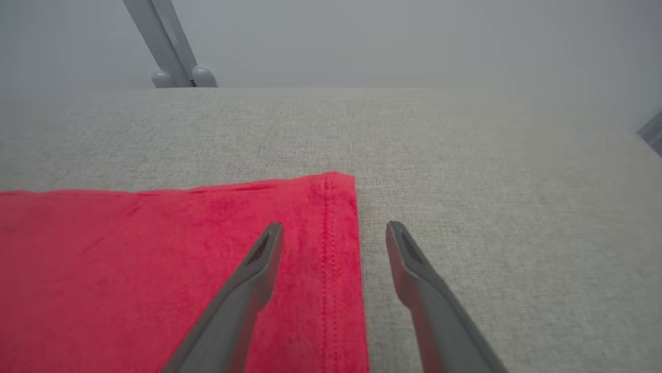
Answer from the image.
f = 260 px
Seen from the camera, of the spot at (232, 180) and the grey metal frame leg near (165, 47) the further one is the grey metal frame leg near (165, 47).
Seen from the camera, of the spot at (598, 178) and the spot at (199, 103) the further one is the spot at (199, 103).
Seen from the camera, of the spot at (472, 294) and the spot at (296, 160) the further one is the spot at (296, 160).
Seen from the camera, of the spot at (277, 154) and the spot at (561, 289) the further one is the spot at (277, 154).
